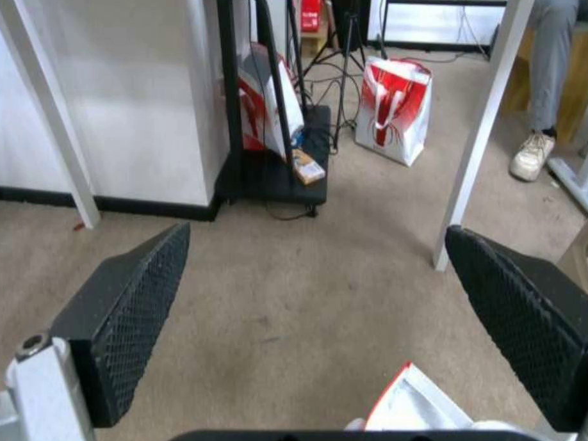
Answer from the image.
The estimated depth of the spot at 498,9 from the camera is 244.0 cm.
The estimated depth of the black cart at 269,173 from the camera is 120.4 cm.
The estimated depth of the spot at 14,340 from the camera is 80.6 cm.
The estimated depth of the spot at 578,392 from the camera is 7.1 cm.
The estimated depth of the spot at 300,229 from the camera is 111.4 cm.
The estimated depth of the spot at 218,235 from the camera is 108.5 cm.
